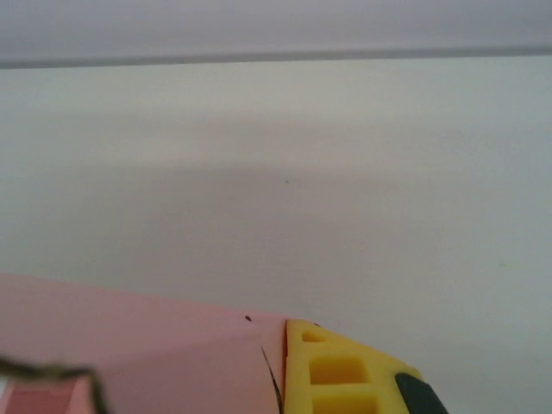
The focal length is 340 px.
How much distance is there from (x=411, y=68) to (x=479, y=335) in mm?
262

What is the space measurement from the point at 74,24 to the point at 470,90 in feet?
1.550

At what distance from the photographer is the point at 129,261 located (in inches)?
9.95

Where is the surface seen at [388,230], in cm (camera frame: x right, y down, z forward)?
(7.9, 1.7, 24.1)

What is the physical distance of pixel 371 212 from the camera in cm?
25.1

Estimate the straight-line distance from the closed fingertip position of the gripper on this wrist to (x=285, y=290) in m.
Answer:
0.133

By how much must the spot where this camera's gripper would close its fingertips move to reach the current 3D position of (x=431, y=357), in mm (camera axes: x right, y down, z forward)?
(87, 51, 98)

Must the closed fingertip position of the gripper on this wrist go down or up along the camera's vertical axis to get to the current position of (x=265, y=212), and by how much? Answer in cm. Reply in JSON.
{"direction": "up", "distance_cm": 3.1}

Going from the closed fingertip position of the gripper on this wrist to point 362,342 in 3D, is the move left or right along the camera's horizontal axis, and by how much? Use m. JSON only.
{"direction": "right", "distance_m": 0.050}

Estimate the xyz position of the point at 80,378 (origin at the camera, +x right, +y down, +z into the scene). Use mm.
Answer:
(-119, 104, 202)

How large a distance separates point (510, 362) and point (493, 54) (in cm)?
32.6

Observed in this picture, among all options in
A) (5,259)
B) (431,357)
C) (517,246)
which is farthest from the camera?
(5,259)

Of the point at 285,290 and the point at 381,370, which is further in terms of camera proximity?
the point at 285,290

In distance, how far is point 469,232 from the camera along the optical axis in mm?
232

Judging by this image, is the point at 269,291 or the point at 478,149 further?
the point at 478,149

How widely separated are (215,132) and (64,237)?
158 millimetres

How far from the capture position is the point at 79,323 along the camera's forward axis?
0.226 metres

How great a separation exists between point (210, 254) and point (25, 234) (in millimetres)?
167

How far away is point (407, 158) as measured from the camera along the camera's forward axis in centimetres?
27.6

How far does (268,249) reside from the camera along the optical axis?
0.802 feet

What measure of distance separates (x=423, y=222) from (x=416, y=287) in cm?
5.1

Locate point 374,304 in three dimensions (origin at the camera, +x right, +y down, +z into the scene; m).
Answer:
(0.061, 0.062, 0.212)

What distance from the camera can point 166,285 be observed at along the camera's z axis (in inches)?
9.37

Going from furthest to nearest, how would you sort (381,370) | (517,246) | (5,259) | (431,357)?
(5,259) > (517,246) > (431,357) > (381,370)

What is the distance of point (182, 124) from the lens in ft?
1.104

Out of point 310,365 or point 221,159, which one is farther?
point 221,159

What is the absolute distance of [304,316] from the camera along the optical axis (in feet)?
0.701
